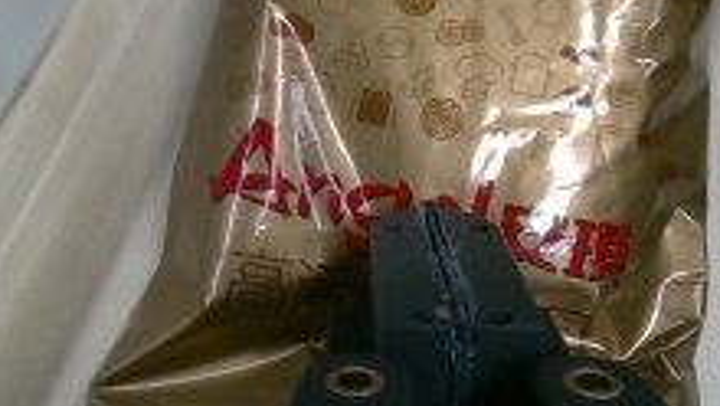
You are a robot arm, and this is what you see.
Question: Can you tell how far the point at (597, 122) is from the camera?
Answer: The depth is 9.5 centimeters.

Question: Can you tell how far the point at (643, 250) is from the camera?
Answer: The depth is 9.5 centimeters.

Question: Can you tell how far the point at (479, 129) is from the camera?
Answer: The depth is 9.4 centimeters.

Question: Can you tell how far the point at (430, 142) is from the camera?
Answer: The depth is 9.4 centimeters.

Question: Can you tell how far the point at (420, 381) is from the camera?
Answer: The depth is 7.3 centimeters.

Question: Can you tell how far the point at (535, 224) is from the camera?
Answer: The depth is 9.4 centimeters.

Question: Give an estimate of the distance between the point at (597, 122) and the point at (643, 250).
Answer: approx 1.8 centimeters

Question: Checking: how far is the point at (450, 302) from my camera right now?
Answer: The depth is 7.6 centimeters.

